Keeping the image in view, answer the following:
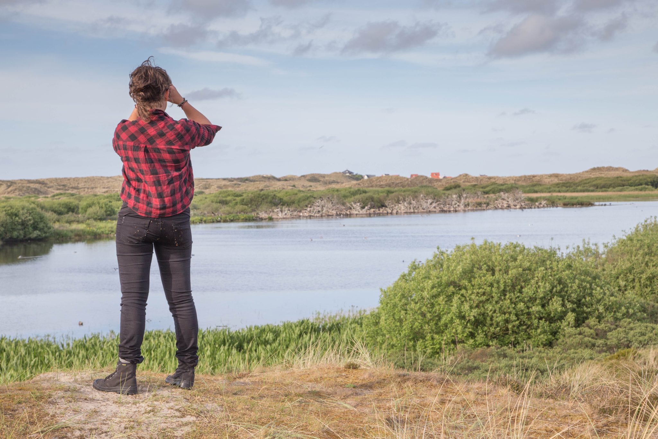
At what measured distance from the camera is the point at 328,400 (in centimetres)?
353

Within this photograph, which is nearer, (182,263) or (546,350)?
(182,263)

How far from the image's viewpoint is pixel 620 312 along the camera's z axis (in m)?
6.81

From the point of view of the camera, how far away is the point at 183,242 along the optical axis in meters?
3.34

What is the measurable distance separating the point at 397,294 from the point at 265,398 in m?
3.45

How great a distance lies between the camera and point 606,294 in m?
6.93

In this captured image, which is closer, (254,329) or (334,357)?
(334,357)

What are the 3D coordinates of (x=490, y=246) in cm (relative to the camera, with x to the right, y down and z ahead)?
(215, 36, 736)

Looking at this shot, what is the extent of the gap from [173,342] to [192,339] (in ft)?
15.0

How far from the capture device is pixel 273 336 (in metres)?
8.53

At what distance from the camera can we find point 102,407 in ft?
9.89

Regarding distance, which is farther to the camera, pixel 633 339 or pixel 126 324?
pixel 633 339

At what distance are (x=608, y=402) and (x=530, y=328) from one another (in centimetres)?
275

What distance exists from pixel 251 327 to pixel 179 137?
6.21m

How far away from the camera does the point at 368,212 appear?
5088cm

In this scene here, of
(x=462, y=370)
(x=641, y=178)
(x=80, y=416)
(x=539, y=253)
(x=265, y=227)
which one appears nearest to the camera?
(x=80, y=416)

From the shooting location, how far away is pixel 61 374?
4.12 m

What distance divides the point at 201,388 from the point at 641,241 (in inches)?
373

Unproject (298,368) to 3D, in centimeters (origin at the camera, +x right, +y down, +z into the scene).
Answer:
(-30, 147, 547)

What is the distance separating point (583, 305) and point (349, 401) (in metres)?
4.45

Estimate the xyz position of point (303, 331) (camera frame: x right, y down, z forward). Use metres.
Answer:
(-0.41, 1.78, 8.80)

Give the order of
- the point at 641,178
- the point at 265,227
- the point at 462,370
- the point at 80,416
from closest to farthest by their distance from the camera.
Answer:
1. the point at 80,416
2. the point at 462,370
3. the point at 265,227
4. the point at 641,178

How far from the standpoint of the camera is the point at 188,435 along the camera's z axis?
2.79 m
